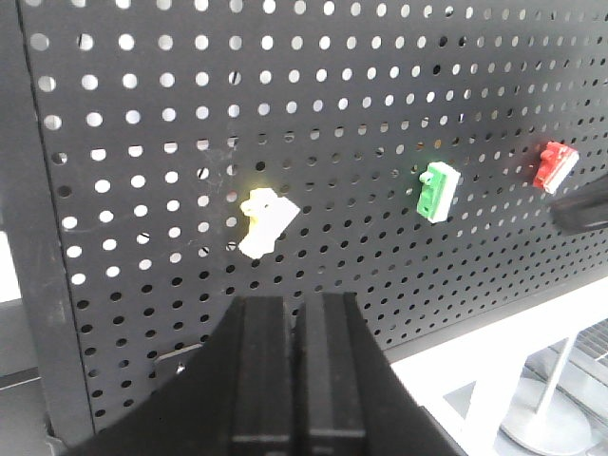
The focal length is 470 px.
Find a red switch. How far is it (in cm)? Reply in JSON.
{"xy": [558, 157], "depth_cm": 36.5}
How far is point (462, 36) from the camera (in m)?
0.284
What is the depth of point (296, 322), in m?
0.100
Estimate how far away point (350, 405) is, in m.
0.074
